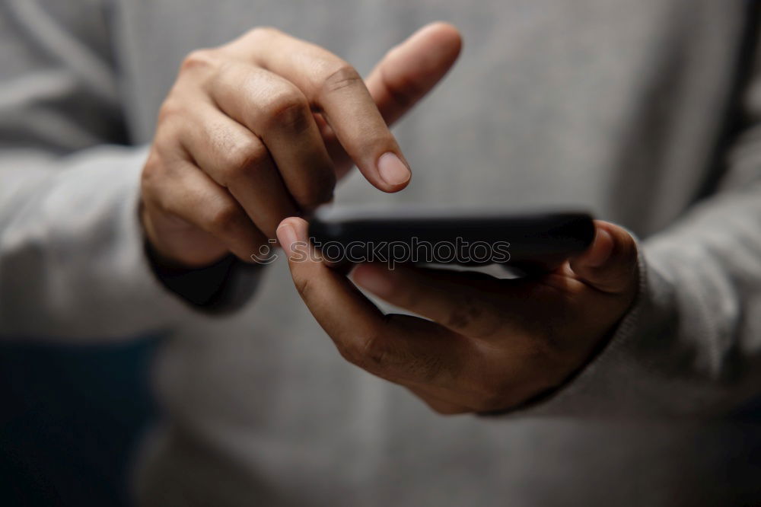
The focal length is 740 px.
Depth to the smartphone at x=450, y=236, please.
268 mm
